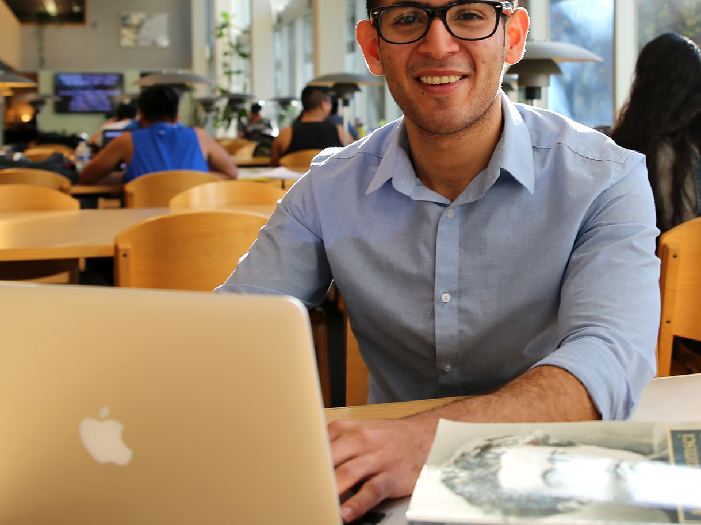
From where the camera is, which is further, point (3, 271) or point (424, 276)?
point (3, 271)

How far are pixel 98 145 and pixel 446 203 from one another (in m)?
7.16

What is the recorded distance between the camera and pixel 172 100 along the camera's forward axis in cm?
482

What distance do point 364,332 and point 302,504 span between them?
0.72 m

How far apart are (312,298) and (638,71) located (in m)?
1.49

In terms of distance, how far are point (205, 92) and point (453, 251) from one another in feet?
54.5

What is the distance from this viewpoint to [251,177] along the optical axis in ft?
16.0

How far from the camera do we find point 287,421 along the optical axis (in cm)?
56

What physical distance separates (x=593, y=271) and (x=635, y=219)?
12 cm

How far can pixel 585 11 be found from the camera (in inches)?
212

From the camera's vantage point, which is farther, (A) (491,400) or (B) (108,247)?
(B) (108,247)

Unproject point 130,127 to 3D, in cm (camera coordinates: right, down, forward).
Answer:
(-181, -111, 732)

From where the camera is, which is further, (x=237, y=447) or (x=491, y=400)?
(x=491, y=400)

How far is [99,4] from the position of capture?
61.0 ft

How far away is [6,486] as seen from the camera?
2.26ft

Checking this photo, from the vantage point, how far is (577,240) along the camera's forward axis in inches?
45.0

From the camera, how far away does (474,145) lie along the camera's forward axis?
1.21m

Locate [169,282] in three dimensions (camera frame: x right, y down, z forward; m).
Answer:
(-0.47, 0.05, 2.35)

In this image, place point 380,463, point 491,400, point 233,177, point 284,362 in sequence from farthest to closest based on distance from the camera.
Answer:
point 233,177, point 491,400, point 380,463, point 284,362

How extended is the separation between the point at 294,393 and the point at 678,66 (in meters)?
2.05

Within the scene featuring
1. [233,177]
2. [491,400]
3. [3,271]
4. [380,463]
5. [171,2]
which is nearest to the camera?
[380,463]

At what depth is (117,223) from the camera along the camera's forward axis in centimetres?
306

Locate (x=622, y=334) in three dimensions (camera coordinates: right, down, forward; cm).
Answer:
(31, 8, 97)
